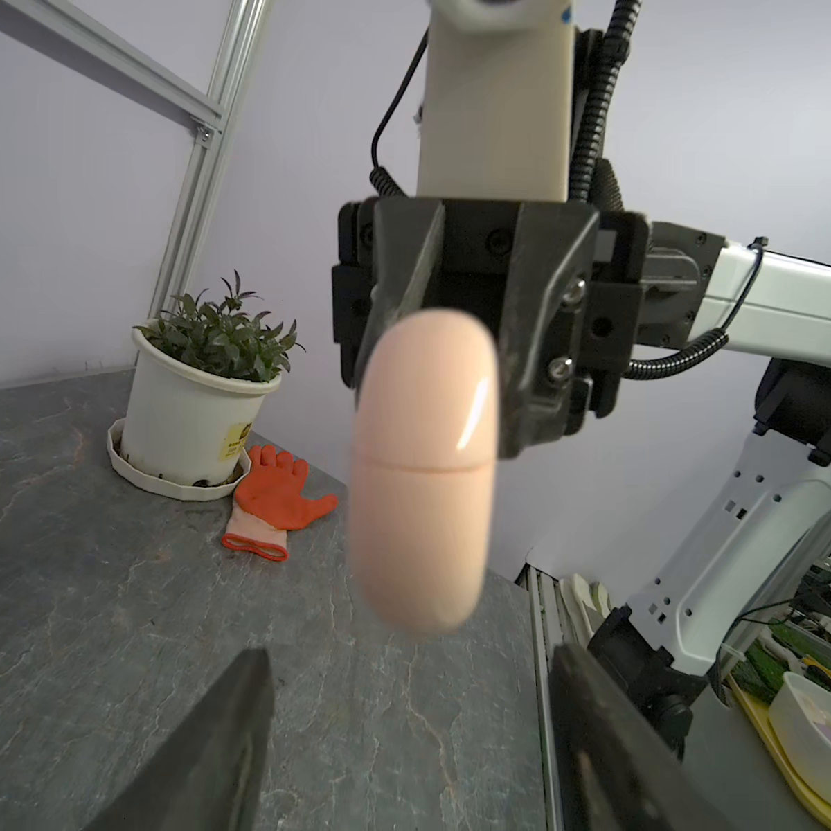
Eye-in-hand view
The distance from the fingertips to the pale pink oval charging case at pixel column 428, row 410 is 62 millimeters.
